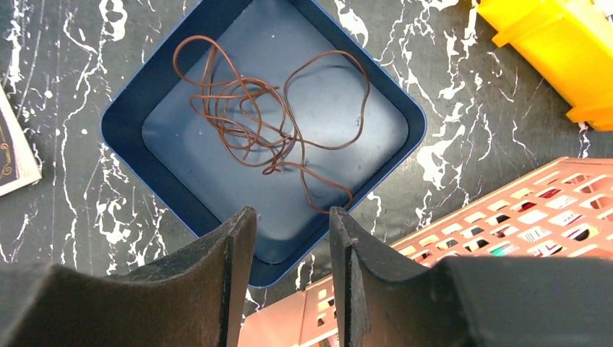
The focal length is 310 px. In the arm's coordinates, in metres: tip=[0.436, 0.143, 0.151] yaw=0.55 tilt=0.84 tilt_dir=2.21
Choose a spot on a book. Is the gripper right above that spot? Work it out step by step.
Book: at (19, 173)
Spot straight below the gripper: (310, 190)
Gap right in the picture ≈ -0.261 m
Gap up in the picture ≈ 0.017 m
Picture right, in the arm's axes = (cos(yaw), sin(yaw)) = (cos(0.55), sin(0.55)) = (0.853, 0.523)
Picture up, in the arm's axes = (-sin(yaw), cos(yaw)) = (-0.523, 0.853)
Move = gap right × picture right + gap up × picture up = -0.261 × (0.853, 0.523) + 0.017 × (-0.523, 0.853) = (-0.232, -0.122) m
Goal = tip + move = (0.436, 0.143) + (-0.232, -0.122) = (0.204, 0.021) m
Distance to move = √((-0.232)² + (-0.122)²) = 0.262 m
Lined up (within 0.02 m)? 0.262 ≥ 0.02, so no
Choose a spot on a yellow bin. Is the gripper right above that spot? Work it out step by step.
Yellow bin: at (558, 32)
Spot straight below the gripper: (310, 190)
Gap right in the picture ≈ 0.171 m
Gap up in the picture ≈ 0.111 m
Picture right, in the arm's axes = (cos(yaw), sin(yaw)) = (cos(0.55), sin(0.55)) = (0.853, 0.523)
Picture up, in the arm's axes = (-sin(yaw), cos(yaw)) = (-0.523, 0.853)
Move = gap right × picture right + gap up × picture up = 0.171 × (0.853, 0.523) + 0.111 × (-0.523, 0.853) = (0.088, 0.184) m
Goal = tip + move = (0.436, 0.143) + (0.088, 0.184) = (0.524, 0.327) m
Distance to move = √(0.088² + 0.184²) = 0.204 m
Lined up (within 0.02 m)? 0.204 ≥ 0.02, so no
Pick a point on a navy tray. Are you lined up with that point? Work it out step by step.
Navy tray: at (273, 32)
Spot straight below the gripper: (310, 190)
Gap right in the picture ≈ -0.031 m
Gap up in the picture ≈ 0.139 m
Picture right, in the arm's axes = (cos(yaw), sin(yaw)) = (cos(0.55), sin(0.55)) = (0.853, 0.523)
Picture up, in the arm's axes = (-sin(yaw), cos(yaw)) = (-0.523, 0.853)
Move = gap right × picture right + gap up × picture up = -0.031 × (0.853, 0.523) + 0.139 × (-0.523, 0.853) = (-0.099, 0.102) m
Goal = tip + move = (0.436, 0.143) + (-0.099, 0.102) = (0.337, 0.245) m
Distance to move = √((-0.099)² + 0.102²) = 0.142 m
Lined up (within 0.02 m)? 0.142 ≥ 0.02, so no
